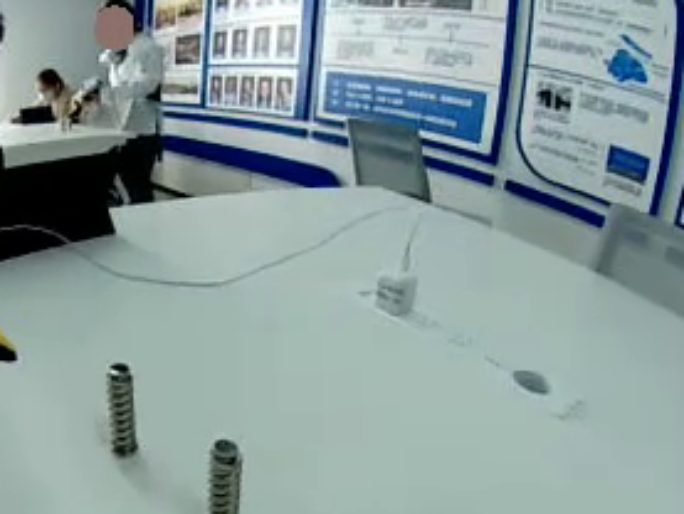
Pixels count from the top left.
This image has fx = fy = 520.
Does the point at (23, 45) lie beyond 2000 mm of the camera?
yes

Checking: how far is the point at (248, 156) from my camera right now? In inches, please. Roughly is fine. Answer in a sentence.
The point at (248, 156) has a depth from the camera of 135 in.

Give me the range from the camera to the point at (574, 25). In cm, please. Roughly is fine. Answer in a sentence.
Looking through the camera, the point at (574, 25) is about 186 cm away.

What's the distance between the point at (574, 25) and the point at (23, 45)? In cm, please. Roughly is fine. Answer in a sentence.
The 3D distance between the point at (574, 25) and the point at (23, 45) comes to 398 cm.

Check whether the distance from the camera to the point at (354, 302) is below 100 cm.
yes

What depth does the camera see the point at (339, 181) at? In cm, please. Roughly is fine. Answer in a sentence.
The camera sees the point at (339, 181) at a depth of 292 cm.

